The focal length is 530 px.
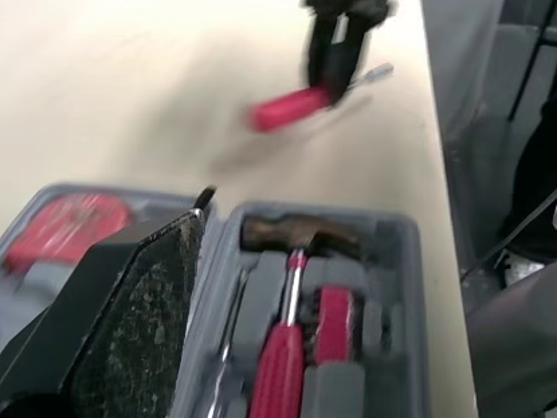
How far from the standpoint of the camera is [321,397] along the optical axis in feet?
0.80

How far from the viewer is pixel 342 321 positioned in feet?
0.90

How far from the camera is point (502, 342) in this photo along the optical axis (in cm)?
40.8

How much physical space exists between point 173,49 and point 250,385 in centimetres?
37.8

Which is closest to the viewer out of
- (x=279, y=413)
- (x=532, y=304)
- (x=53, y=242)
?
(x=279, y=413)

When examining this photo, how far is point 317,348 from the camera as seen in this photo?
0.864ft

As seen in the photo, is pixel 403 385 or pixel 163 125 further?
pixel 163 125

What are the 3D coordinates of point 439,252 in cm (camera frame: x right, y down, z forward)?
(10.3, 2.8, 33.0)

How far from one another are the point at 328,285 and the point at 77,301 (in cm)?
23.2

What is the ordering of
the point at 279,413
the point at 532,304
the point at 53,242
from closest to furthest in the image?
the point at 279,413 < the point at 53,242 < the point at 532,304

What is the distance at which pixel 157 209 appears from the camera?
0.34 metres

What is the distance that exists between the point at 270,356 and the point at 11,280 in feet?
0.50

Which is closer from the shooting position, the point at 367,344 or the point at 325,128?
the point at 367,344

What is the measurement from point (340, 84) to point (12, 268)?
242mm

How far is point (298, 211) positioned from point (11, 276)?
16.4 cm

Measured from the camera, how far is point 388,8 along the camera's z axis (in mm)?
356

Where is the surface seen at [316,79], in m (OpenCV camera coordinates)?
(0.029, -0.097, 0.391)

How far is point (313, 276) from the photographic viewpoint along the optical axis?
0.30 metres

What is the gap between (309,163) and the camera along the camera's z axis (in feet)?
1.30

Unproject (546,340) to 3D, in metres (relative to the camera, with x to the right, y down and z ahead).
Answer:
(0.197, 0.097, 0.374)

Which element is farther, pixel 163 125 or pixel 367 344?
pixel 163 125

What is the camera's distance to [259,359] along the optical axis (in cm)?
26.5

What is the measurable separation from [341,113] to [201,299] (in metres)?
0.22
